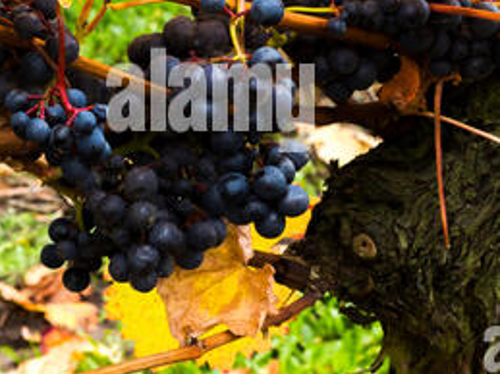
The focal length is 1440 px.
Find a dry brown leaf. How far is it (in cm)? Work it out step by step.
Pixel: (221, 292)
Edges: (168, 320), (271, 267)
Apparent span = sqrt((271 - 168)^2 + (320 - 267)^2) = 116 px
Physical span ≈ 5.1 cm
Distance from the camera = focal length * physical span / apparent span = 1440 * 5.1 / 116 = 63.3 cm
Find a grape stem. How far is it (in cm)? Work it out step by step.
Pixel: (441, 159)
Edges: (437, 83), (446, 247)
Apparent span = sqrt((446 - 437)^2 + (247 - 83)^2) = 164 px
Physical span ≈ 7.5 cm
Distance from the camera = focal length * physical span / apparent span = 1440 * 7.5 / 164 = 65.9 cm
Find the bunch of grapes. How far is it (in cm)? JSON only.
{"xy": [143, 166], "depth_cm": 58.4}
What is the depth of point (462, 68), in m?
0.655
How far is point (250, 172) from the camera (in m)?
0.587
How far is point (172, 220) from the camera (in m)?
0.582
